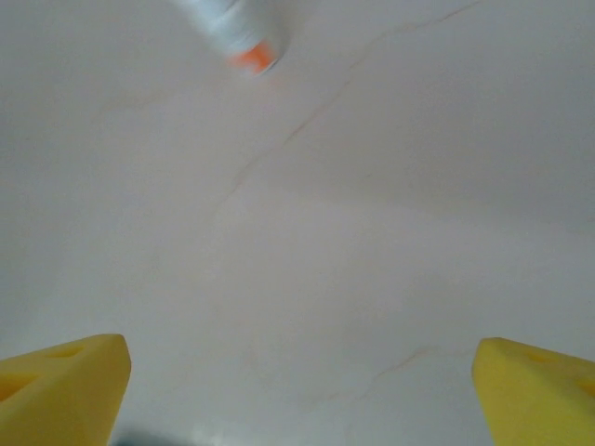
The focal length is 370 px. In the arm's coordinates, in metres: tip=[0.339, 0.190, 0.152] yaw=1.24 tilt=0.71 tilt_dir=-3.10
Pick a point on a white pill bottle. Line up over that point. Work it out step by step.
White pill bottle: pixel (240, 28)
Where the gripper would land: (366, 319)
Gap right in the picture ≈ -0.068 m
Gap up in the picture ≈ 0.181 m
Picture right, in the arm's axes = (cos(yaw), sin(yaw)) = (cos(1.24), sin(1.24)) = (0.325, 0.946)
Picture up, in the arm's axes = (-sin(yaw), cos(yaw)) = (-0.946, 0.325)
Move = gap right · picture right + gap up · picture up = -0.068 · (0.325, 0.946) + 0.181 · (-0.946, 0.325) = (-0.193, -0.006) m
Goal = tip + move = (0.339, 0.190) + (-0.193, -0.006) = (0.146, 0.184) m
Distance to move = √((-0.193)² + (-0.006)²) = 0.193 m
Lined up to begin with (within 0.02 m)? 0.193 ≥ 0.02, so no
